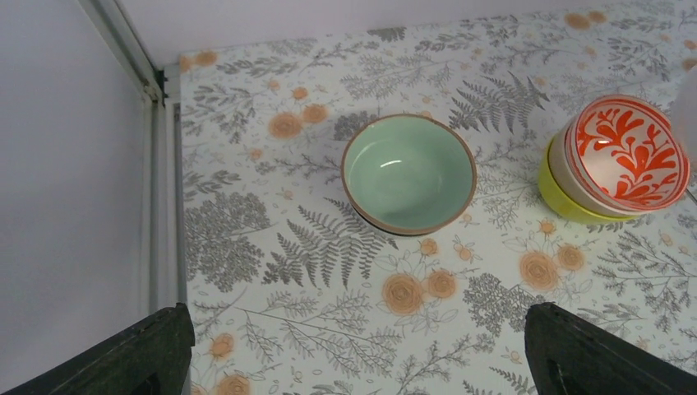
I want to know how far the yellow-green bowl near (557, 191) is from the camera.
35.7 centimeters
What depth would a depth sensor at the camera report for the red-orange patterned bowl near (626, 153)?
36.9 centimeters
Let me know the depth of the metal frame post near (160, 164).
44.7 centimeters
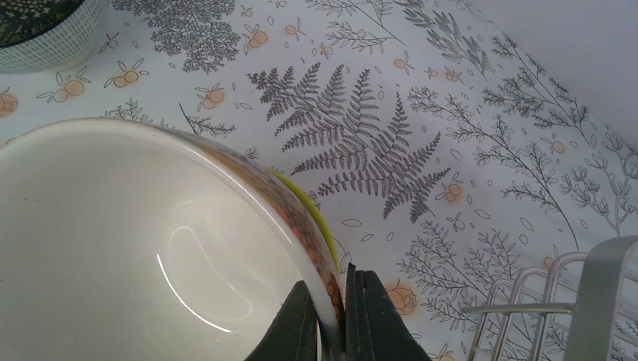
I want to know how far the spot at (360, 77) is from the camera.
24.2 centimeters
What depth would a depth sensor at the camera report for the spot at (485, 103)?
24.6 centimeters
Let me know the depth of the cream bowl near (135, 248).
13.4 centimeters
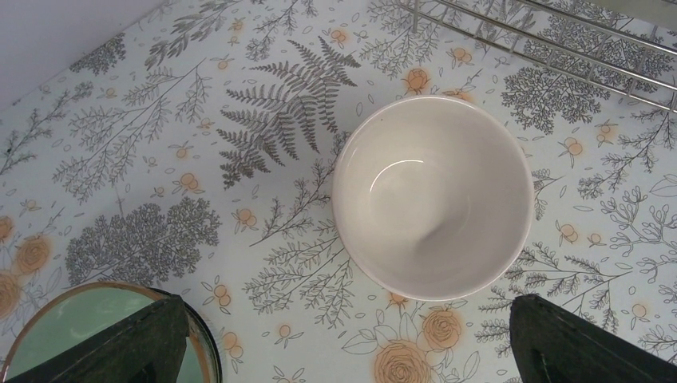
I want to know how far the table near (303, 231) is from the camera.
27.1 centimeters
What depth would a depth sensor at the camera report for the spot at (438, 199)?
24.5 centimeters
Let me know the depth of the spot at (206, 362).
17.6 centimeters
